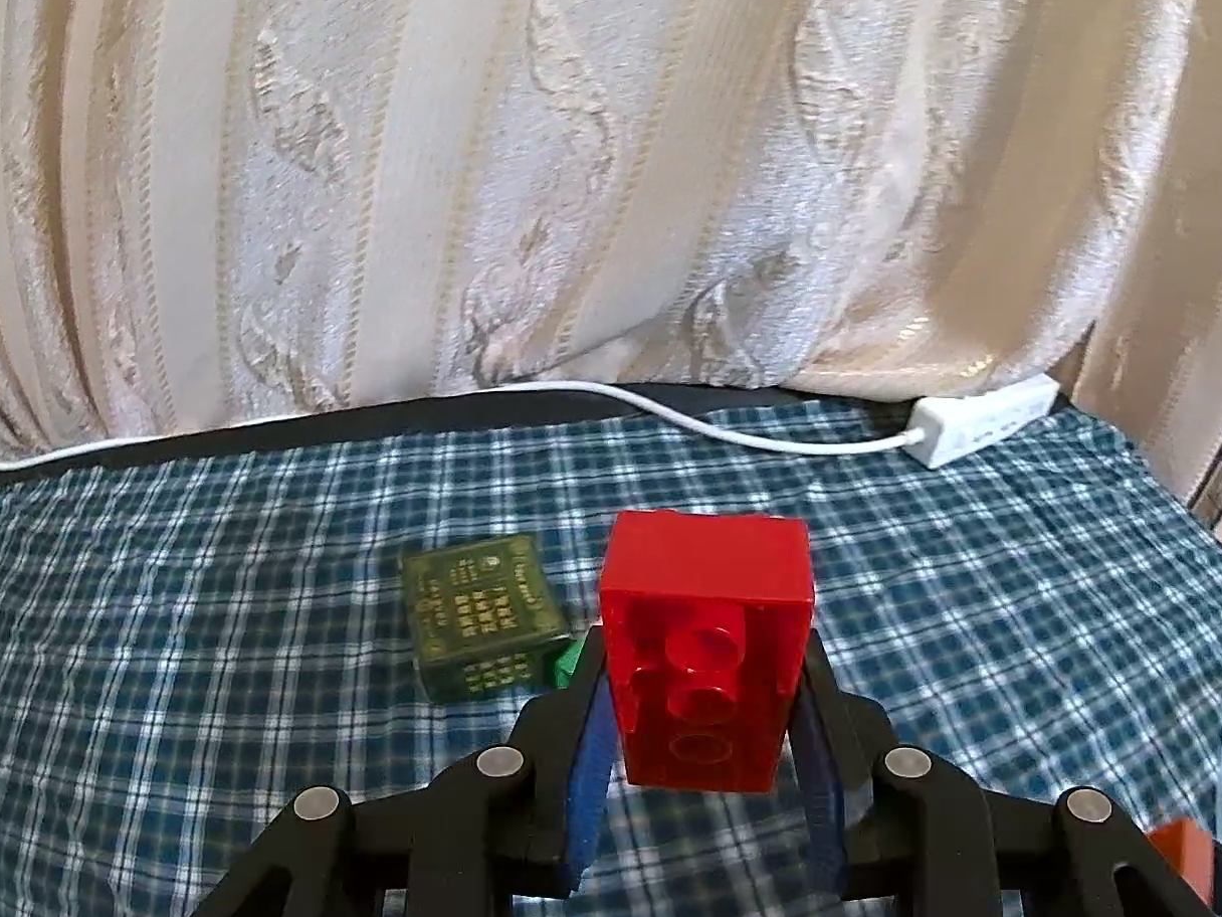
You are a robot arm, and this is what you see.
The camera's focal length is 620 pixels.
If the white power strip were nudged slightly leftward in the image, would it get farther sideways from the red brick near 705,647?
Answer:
no
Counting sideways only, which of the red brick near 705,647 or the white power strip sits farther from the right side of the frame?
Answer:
the red brick
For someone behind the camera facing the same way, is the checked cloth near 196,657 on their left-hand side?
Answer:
yes
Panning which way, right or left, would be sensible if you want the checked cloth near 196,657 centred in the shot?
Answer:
left
